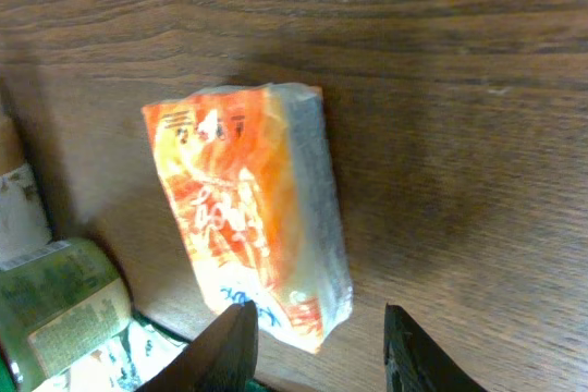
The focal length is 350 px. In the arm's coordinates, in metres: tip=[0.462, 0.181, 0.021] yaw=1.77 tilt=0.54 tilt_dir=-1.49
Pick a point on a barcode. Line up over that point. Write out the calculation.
Barcode: at (59, 245)
Spot straight below the gripper: (322, 311)
Error right in the picture ≈ -0.172 m
Error up in the picture ≈ -0.032 m (measured parallel to the ground, though from here the point appears above the landing spot)
Picture right, in the arm's axes = (cos(yaw), sin(yaw)) = (cos(1.77), sin(1.77)) = (-0.198, 0.980)
Picture up, in the arm's axes = (-sin(yaw), cos(yaw)) = (-0.980, -0.198)
Move = error right × picture right + error up × picture up = -0.172 × (-0.198, 0.980) + (-0.032) × (-0.980, -0.198) = (0.065, -0.162) m
Goal = tip + move = (0.462, 0.181) + (0.065, -0.162) = (0.527, 0.019) m
Length of the move = √(0.065² + (-0.162)²) = 0.175 m
Lined up already (within 0.02 m)? 0.175 ≥ 0.02, so no
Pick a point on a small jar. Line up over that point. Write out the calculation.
Small jar: at (49, 301)
Spot straight below the gripper: (322, 311)
Error right in the picture ≈ -0.147 m
Error up in the picture ≈ -0.046 m (measured parallel to the ground, though from here the point appears above the landing spot)
Picture right, in the arm's axes = (cos(yaw), sin(yaw)) = (cos(1.77), sin(1.77)) = (-0.198, 0.980)
Picture up, in the arm's axes = (-sin(yaw), cos(yaw)) = (-0.980, -0.198)
Move = error right × picture right + error up × picture up = -0.147 × (-0.198, 0.980) + (-0.046) × (-0.980, -0.198) = (0.074, -0.135) m
Goal = tip + move = (0.462, 0.181) + (0.074, -0.135) = (0.536, 0.046) m
Length of the move = √(0.074² + (-0.135)²) = 0.154 m
Lined up already (within 0.02 m)? 0.154 ≥ 0.02, so no
